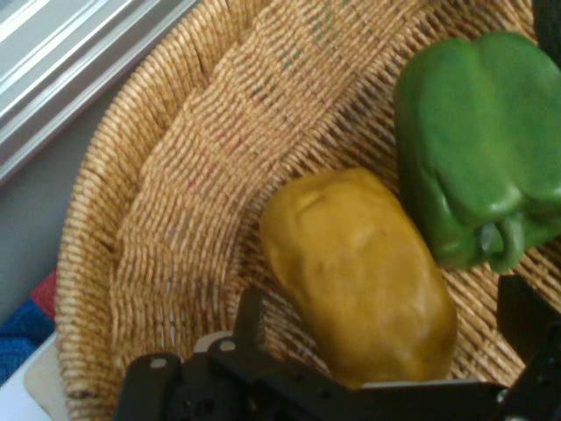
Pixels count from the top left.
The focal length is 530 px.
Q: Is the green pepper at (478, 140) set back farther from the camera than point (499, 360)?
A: No
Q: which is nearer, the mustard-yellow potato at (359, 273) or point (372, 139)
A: The mustard-yellow potato at (359, 273)
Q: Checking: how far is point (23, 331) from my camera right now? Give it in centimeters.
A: ~44.5 cm
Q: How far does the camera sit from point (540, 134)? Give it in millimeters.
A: ~182 mm
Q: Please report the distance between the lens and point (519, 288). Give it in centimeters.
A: ~16.2 cm
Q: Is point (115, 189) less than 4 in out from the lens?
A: No
